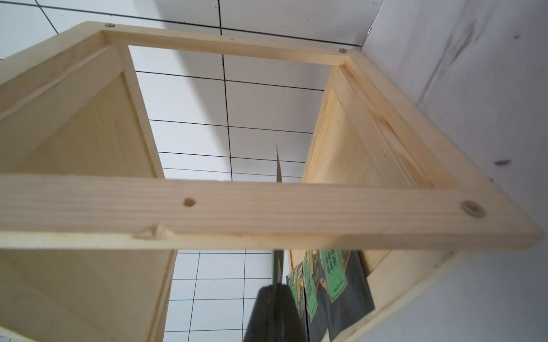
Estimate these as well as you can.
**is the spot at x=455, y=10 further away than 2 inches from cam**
Yes.

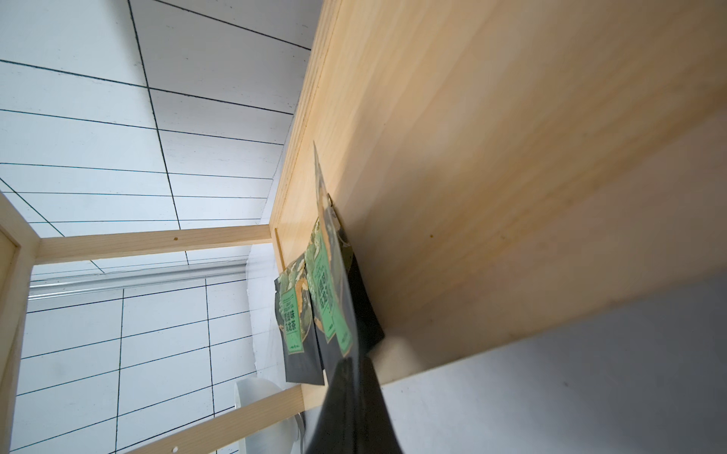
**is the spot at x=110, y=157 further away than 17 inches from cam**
No.

